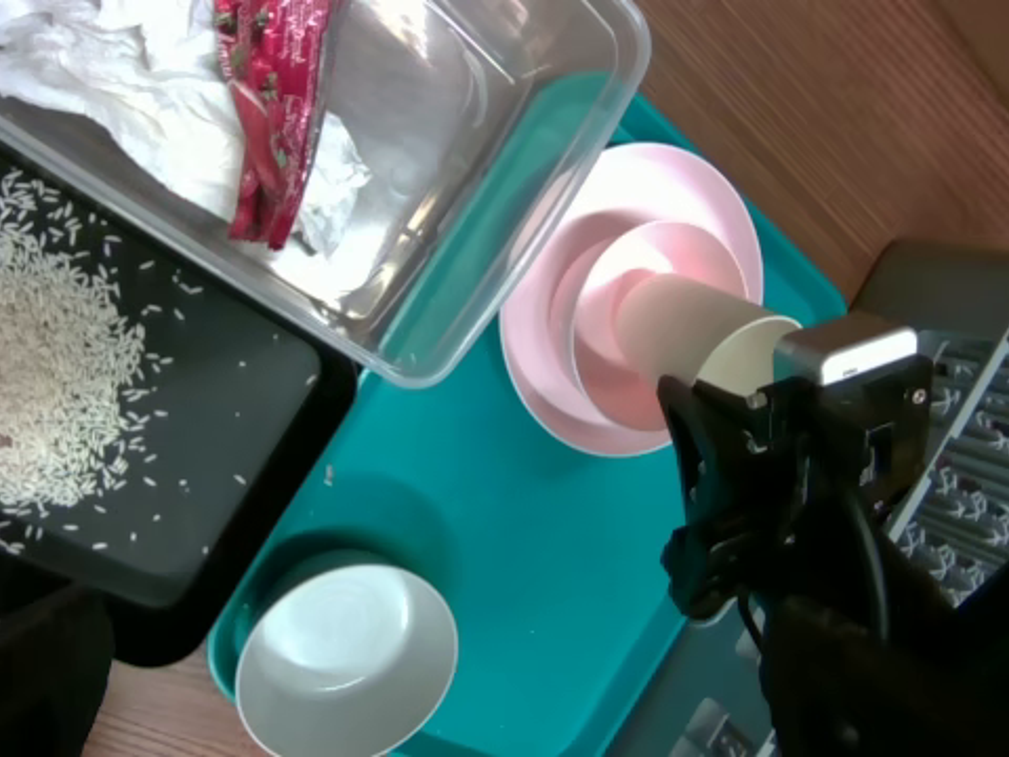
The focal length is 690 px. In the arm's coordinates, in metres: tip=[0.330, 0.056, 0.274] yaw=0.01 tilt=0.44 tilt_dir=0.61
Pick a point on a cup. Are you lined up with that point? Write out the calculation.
Cup: at (345, 669)
Spot straight below the gripper: (240, 337)
Gap right in the picture ≈ 0.050 m
Gap up in the picture ≈ -0.205 m
Picture right, in the arm's axes = (cos(yaw), sin(yaw)) = (cos(0.01), sin(0.01)) = (1.000, 0.010)
Picture up, in the arm's axes = (-sin(yaw), cos(yaw)) = (-0.010, 1.000)
Move = gap right × picture right + gap up × picture up = 0.050 × (1.000, 0.010) + (-0.205) × (-0.010, 1.000) = (0.052, -0.204) m
Target = tip + move = (0.330, 0.056) + (0.052, -0.204) = (0.382, -0.148) m
Length of the move = √(0.052² + (-0.204)²) = 0.211 m
Lined up (within 0.02 m)? 0.211 ≥ 0.02, so no
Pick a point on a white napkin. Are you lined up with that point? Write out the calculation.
White napkin: at (108, 62)
Spot straight below the gripper: (240, 337)
Gap right in the picture ≈ -0.049 m
Gap up in the picture ≈ 0.120 m
Picture right, in the arm's axes = (cos(yaw), sin(yaw)) = (cos(0.01), sin(0.01)) = (1.000, 0.010)
Picture up, in the arm's axes = (-sin(yaw), cos(yaw)) = (-0.010, 1.000)
Move = gap right × picture right + gap up × picture up = -0.049 × (1.000, 0.010) + 0.120 × (-0.010, 1.000) = (-0.050, 0.120) m
Target = tip + move = (0.330, 0.056) + (-0.050, 0.120) = (0.280, 0.176) m
Length of the move = √((-0.050)² + 0.120²) = 0.130 m
Lined up (within 0.02 m)? 0.130 ≥ 0.02, so no
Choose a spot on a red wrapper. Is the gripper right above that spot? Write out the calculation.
Red wrapper: at (272, 30)
Spot straight below the gripper: (240, 337)
Gap right in the picture ≈ 0.015 m
Gap up in the picture ≈ 0.136 m
Picture right, in the arm's axes = (cos(yaw), sin(yaw)) = (cos(0.01), sin(0.01)) = (1.000, 0.010)
Picture up, in the arm's axes = (-sin(yaw), cos(yaw)) = (-0.010, 1.000)
Move = gap right × picture right + gap up × picture up = 0.015 × (1.000, 0.010) + 0.136 × (-0.010, 1.000) = (0.014, 0.136) m
Target = tip + move = (0.330, 0.056) + (0.014, 0.136) = (0.344, 0.192) m
Length of the move = √(0.014² + 0.136²) = 0.137 m
Lined up (within 0.02 m)? 0.137 ≥ 0.02, so no
